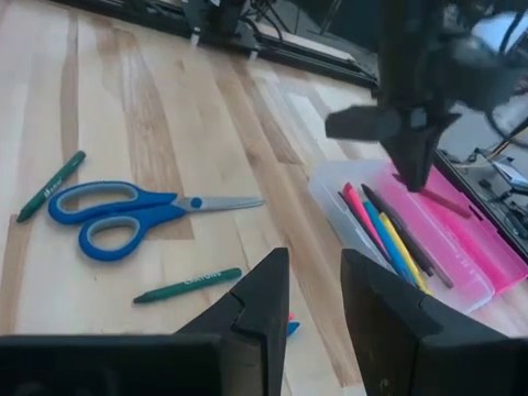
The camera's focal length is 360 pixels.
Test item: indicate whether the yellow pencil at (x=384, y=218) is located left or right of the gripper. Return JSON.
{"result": "right"}
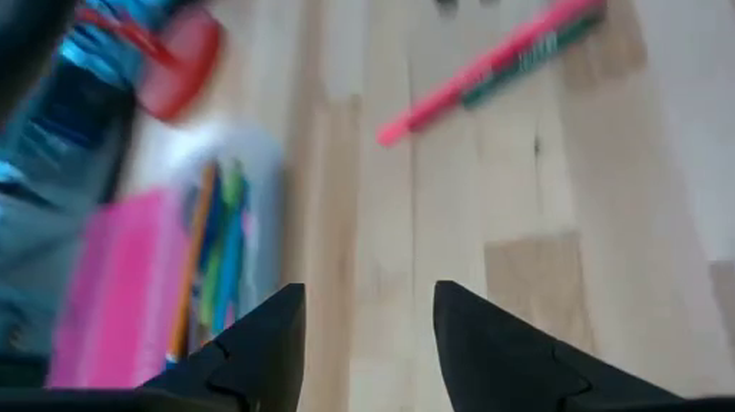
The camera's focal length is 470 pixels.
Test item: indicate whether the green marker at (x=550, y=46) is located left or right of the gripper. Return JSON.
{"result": "right"}
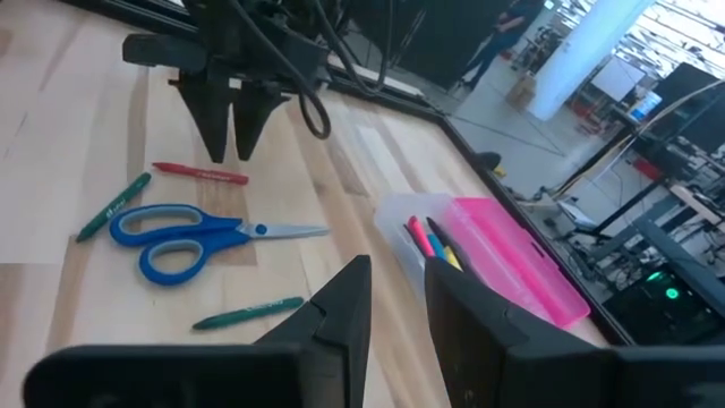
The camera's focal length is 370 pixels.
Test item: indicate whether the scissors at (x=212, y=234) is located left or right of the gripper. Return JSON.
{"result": "left"}
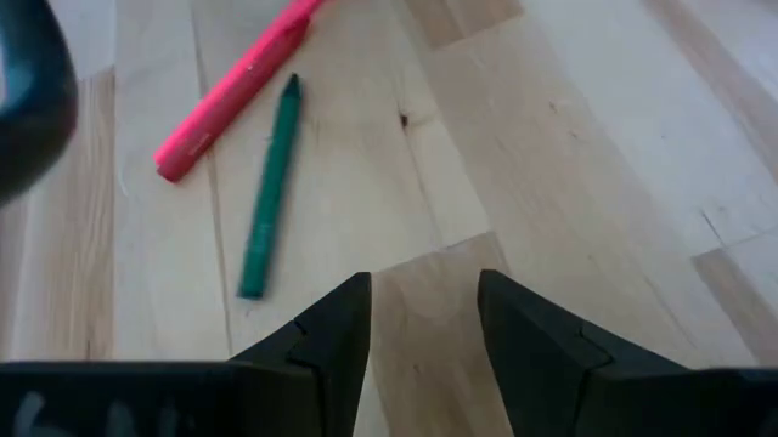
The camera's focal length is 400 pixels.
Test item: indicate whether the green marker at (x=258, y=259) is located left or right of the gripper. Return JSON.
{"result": "left"}
